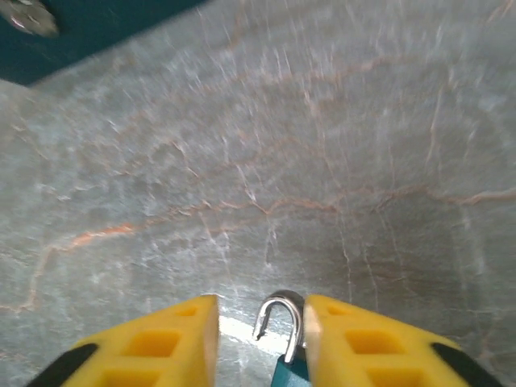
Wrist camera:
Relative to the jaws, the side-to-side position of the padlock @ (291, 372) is 1.1 cm right.
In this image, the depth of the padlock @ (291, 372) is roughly 12.2 cm.
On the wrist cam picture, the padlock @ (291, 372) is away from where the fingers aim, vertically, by 4.5 cm down.
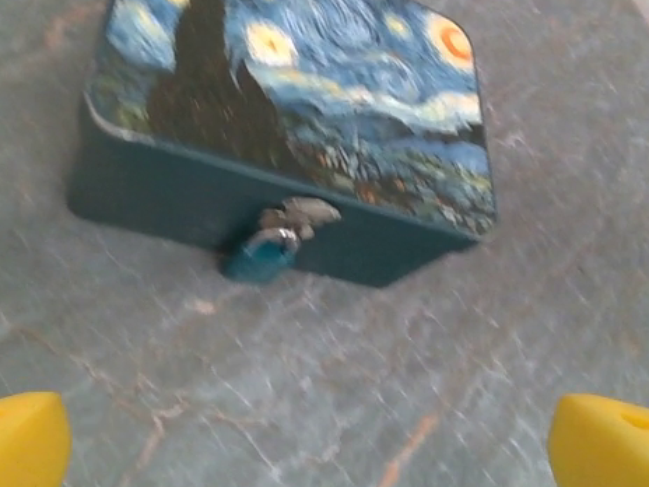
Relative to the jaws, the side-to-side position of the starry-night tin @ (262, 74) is 1.8 cm left.
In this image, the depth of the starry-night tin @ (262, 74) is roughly 20.8 cm.
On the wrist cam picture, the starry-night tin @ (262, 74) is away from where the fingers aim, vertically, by 2.9 cm up.
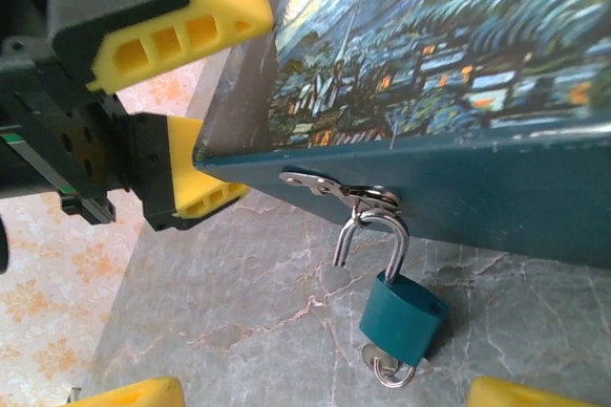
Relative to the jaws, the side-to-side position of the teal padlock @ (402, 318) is 2.4 cm right.
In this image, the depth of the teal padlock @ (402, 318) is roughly 12.8 cm.
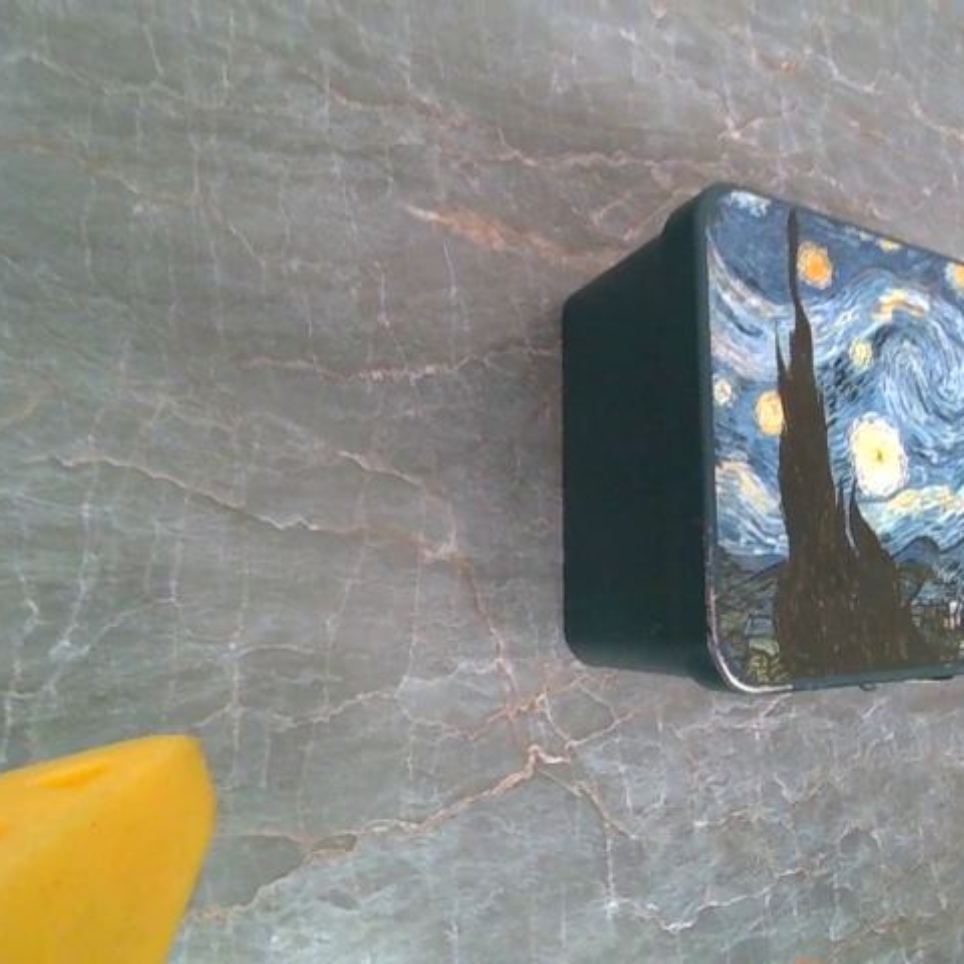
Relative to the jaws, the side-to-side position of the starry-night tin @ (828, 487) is 5.8 cm right.
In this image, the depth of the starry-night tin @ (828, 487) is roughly 20.5 cm.
